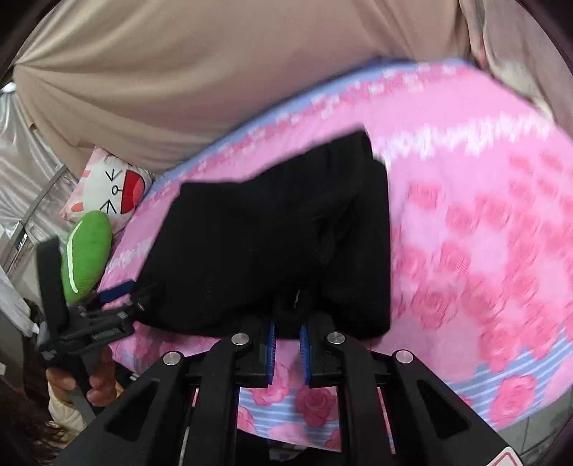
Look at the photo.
Give me the range from the camera to pixel (315, 58).
373 mm
Now find how far pixel (160, 214) is from pixel (329, 334).
575 mm
Q: distance between pixel (286, 407) and pixel (245, 343)?
88 mm
What is the Euclidean distance between pixel (314, 358) and pixel (152, 77)?
666 mm
Pixel (152, 77) is it farther from camera than pixel (286, 407)? True or false?
true
In this picture, how far from the camera is pixel (314, 358)?
72 mm
I'd like to know which is nearer the camera: pixel (329, 334) or pixel (160, 214).
pixel (329, 334)
